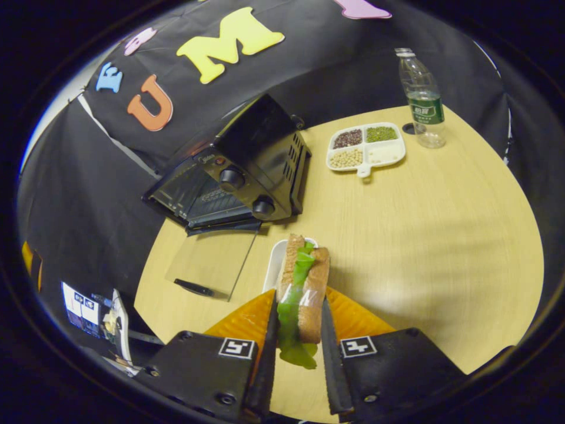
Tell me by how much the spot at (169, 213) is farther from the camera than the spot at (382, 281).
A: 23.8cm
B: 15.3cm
A
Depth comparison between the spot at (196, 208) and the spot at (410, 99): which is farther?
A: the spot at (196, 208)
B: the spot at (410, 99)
A
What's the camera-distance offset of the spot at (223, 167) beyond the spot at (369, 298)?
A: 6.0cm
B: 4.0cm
B
